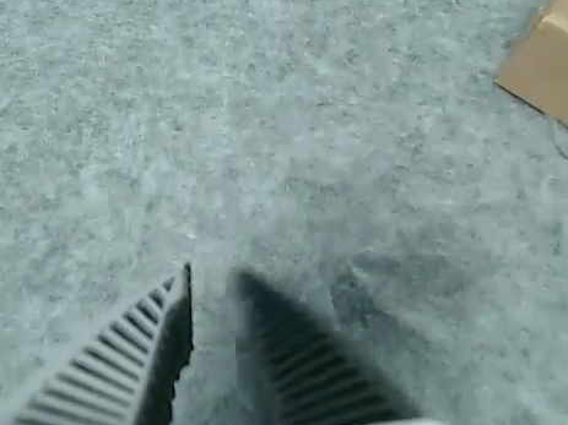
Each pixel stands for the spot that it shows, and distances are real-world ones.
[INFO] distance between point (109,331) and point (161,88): 113 millimeters
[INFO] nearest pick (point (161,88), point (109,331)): Point (109,331)
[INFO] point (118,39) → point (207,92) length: 39 millimeters
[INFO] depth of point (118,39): 198 millimeters
